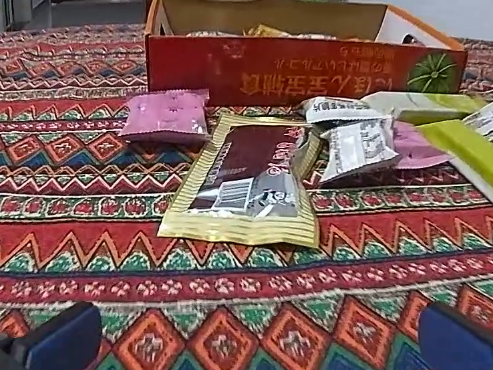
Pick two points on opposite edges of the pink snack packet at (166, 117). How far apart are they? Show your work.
Real size ≈ 6.3 cm
Endpoints: (127, 117), (205, 117)
Size in pixels = 205 - 127 = 78 px
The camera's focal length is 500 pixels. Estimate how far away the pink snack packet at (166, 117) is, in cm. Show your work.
Distance = focal length × real size / size in pixels = 500 × 6.3 / 78 = 40.4 cm
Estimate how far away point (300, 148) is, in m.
0.373
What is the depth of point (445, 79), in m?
0.487
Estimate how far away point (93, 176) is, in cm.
34.7
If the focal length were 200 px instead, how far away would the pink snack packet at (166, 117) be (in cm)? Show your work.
Distance = focal length × real size / size in pixels = 200 × 6.3 / 78 = 16.2 cm
